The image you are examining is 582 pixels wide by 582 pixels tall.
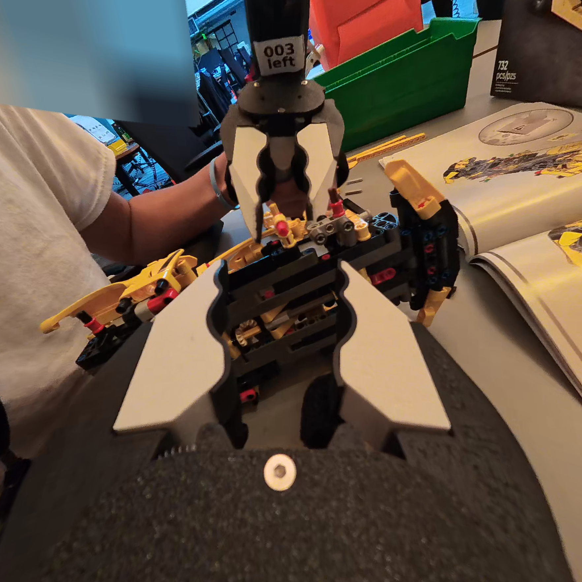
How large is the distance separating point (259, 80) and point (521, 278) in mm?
253

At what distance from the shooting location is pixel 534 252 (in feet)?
0.587

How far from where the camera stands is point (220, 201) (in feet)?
1.179

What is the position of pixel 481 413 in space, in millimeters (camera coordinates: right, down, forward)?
(45, 29, 64)

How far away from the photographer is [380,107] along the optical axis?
0.431 m

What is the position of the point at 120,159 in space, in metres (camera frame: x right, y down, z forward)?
(-2.043, -1.584, 3.125)

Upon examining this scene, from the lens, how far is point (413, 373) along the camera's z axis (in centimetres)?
7.4

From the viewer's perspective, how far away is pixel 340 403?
0.074m

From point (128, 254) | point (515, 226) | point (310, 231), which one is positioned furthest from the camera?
point (128, 254)

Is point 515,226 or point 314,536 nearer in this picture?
point 314,536

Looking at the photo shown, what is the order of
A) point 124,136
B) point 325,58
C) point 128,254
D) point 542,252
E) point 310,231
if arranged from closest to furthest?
point 310,231 → point 542,252 → point 128,254 → point 325,58 → point 124,136

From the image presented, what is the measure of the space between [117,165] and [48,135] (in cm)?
391.5

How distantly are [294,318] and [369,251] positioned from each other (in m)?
0.062

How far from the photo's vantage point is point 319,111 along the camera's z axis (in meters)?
0.215

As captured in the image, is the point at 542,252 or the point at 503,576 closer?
the point at 503,576

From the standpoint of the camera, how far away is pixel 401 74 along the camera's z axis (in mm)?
396

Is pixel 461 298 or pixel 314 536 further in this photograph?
pixel 461 298

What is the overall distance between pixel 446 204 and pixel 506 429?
4.38 inches

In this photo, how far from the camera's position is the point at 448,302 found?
20.7cm

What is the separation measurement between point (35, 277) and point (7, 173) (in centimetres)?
9.8

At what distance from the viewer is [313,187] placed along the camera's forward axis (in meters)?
0.181

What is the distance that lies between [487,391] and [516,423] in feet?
0.062

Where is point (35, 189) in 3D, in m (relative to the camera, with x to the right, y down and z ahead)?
(-0.259, -0.103, 0.262)
